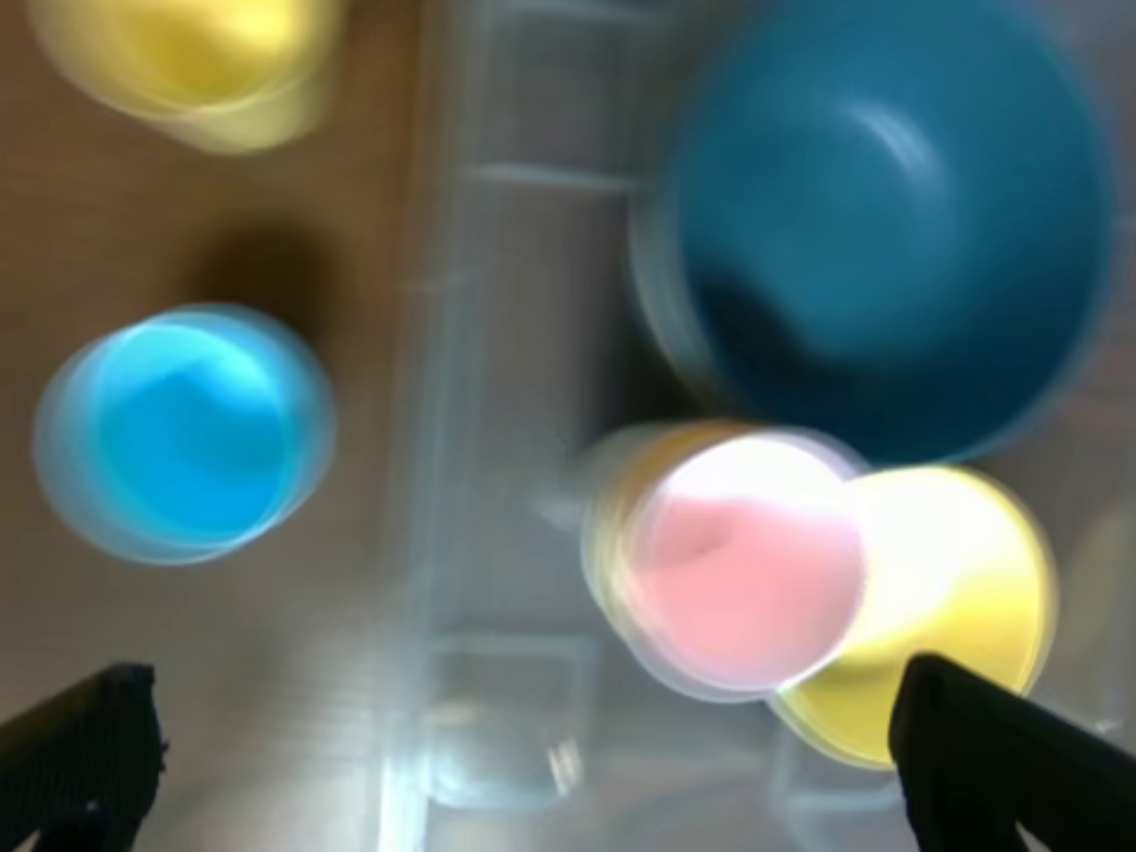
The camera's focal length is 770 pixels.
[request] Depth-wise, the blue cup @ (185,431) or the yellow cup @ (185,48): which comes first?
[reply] The yellow cup
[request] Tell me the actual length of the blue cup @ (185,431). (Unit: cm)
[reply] 12.6 cm
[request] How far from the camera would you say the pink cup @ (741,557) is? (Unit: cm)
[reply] 22.5 cm
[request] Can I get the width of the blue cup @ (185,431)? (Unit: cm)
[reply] 7.8 cm
